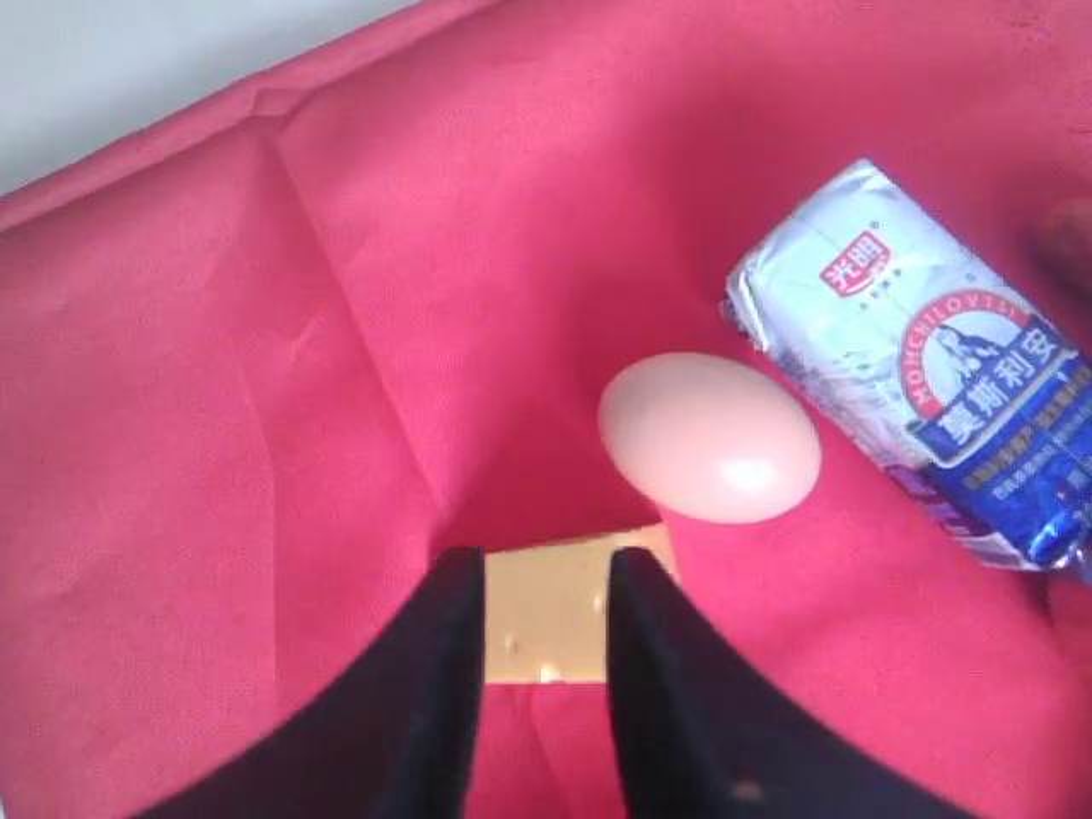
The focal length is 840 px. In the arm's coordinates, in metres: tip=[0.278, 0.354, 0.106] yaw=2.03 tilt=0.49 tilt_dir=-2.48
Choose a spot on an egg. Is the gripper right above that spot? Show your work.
Egg: at (708, 435)
Spot straight below the gripper: (580, 556)
Offset right in the picture: about 0.033 m
Offset up in the picture: about 0.030 m
Picture right, in the arm's axes = (cos(yaw), sin(yaw)) = (cos(2.03), sin(2.03)) = (-0.443, 0.896)
Picture up, in the arm's axes = (-sin(yaw), cos(yaw)) = (-0.896, -0.443)
Move = offset right * picture right + offset up * picture up = 0.033 * (-0.443, 0.896) + 0.030 * (-0.896, -0.443) = (-0.041, 0.016) m
Goal = tip + move = (0.278, 0.354) + (-0.041, 0.016) = (0.237, 0.370) m
Length of the move = sqrt((-0.041)^2 + 0.016^2) = 0.044 m
Lined up (within 0.02 m)? 0.044 >= 0.02, so no
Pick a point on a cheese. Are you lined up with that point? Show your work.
Cheese: at (550, 620)
Spot straight below the gripper: (580, 556)
Offset right in the picture: about -0.008 m
Offset up in the picture: about -0.017 m
Picture right, in the arm's axes = (cos(yaw), sin(yaw)) = (cos(2.03), sin(2.03)) = (-0.443, 0.896)
Picture up, in the arm's axes = (-sin(yaw), cos(yaw)) = (-0.896, -0.443)
Move = offset right * picture right + offset up * picture up = -0.008 * (-0.443, 0.896) + (-0.017) * (-0.896, -0.443) = (0.019, 0.000) m
Goal = tip + move = (0.278, 0.354) + (0.019, 0.000) = (0.297, 0.354) m
Length of the move = sqrt(0.019^2 + 0.000^2) = 0.019 m
Lined up (within 0.02 m)? 0.019 < 0.02, so yes
